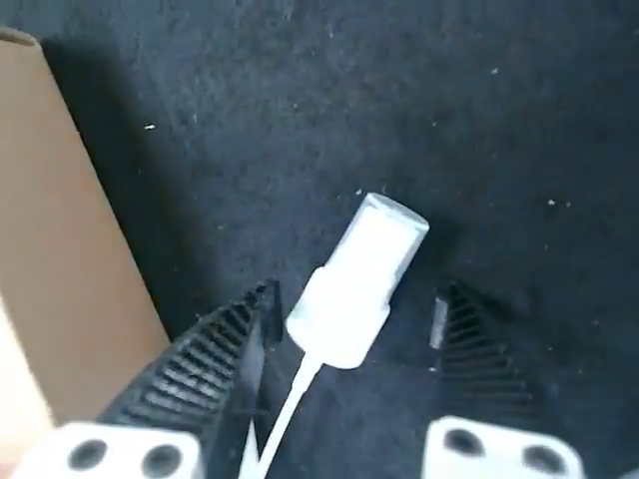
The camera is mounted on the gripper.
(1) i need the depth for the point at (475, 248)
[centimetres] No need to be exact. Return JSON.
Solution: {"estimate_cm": 12}
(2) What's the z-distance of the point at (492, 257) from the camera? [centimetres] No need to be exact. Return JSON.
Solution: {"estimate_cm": 12}
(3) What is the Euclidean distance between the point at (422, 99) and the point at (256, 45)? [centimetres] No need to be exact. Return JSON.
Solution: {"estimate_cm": 5}
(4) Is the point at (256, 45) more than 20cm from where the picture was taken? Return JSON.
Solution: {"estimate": false}
